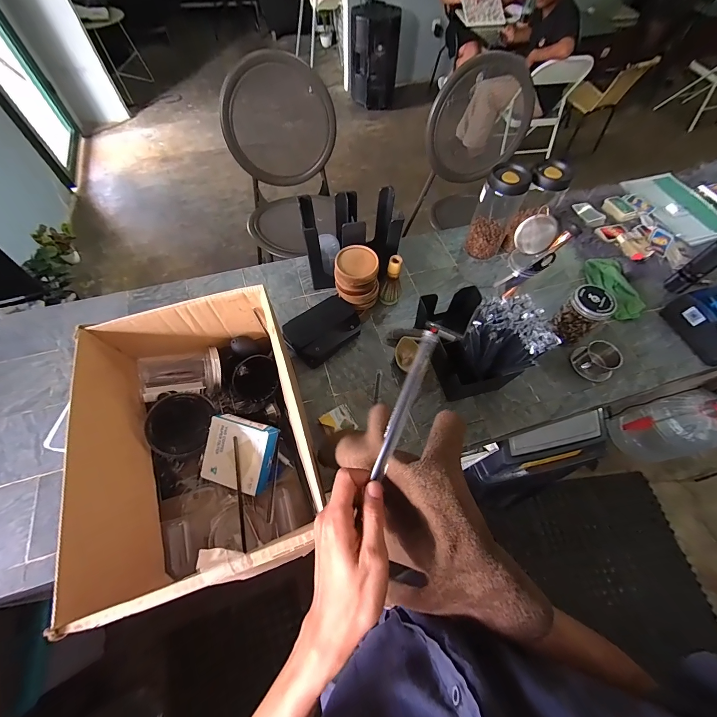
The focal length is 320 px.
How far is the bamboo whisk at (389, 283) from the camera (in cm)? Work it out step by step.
Edge pixels: (399, 255), (386, 305)
Actual size ≈ 13.0 cm
Size in the image = sqrt((399 - 386)^2 + (305 - 255)^2) = 52 px
Distance from the camera = focal length * actual size / size in the image = 320 * 13.0 / 52 = 80.0 cm
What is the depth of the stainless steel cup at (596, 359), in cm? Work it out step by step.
Edge pixels: (569, 360), (623, 360)
Actual size ≈ 12.8 cm
Size in the image = 623 - 569 = 54 px
Distance from the camera = focal length * actual size / size in the image = 320 * 12.8 / 54 = 75.9 cm
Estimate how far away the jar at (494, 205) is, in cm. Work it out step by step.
Edge pixels: (517, 164), (472, 258)
Actual size ≈ 28.1 cm
Size in the image = sqrt((517 - 472)^2 + (258 - 164)^2) = 104 px
Distance from the camera = focal length * actual size / size in the image = 320 * 28.1 / 104 = 86.5 cm
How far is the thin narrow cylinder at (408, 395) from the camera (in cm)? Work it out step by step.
Edge pixels: (434, 328), (373, 480)
Actual size ≈ 16.5 cm
Size in the image = sqrt((434 - 373)^2 + (480 - 328)^2) = 164 px
Distance from the camera = focal length * actual size / size in the image = 320 * 16.5 / 164 = 32.2 cm
